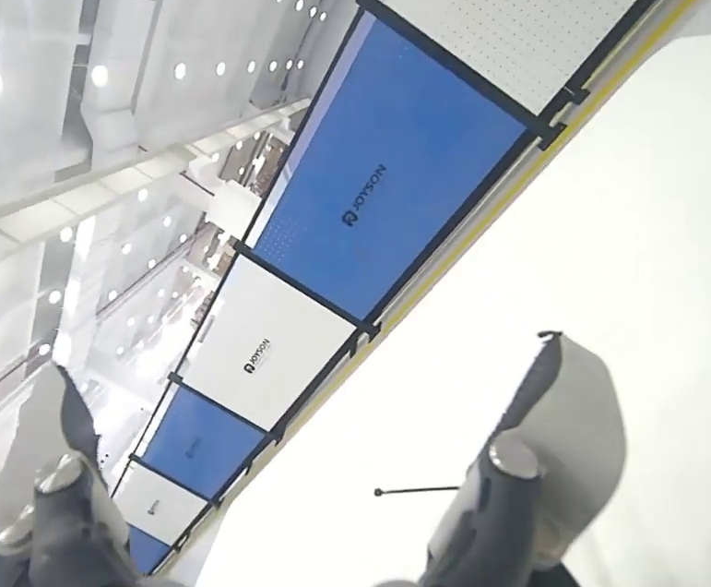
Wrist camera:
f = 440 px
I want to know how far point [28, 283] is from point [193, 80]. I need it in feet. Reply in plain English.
Around 13.1 ft.
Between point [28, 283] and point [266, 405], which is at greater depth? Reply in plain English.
My answer is point [28, 283].
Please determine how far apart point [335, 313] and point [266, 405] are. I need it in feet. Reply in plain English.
approx 3.3 ft
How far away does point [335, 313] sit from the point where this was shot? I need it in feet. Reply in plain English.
It's 9.2 ft away.
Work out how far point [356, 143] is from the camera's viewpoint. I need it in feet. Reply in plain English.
I'd estimate 7.4 ft.
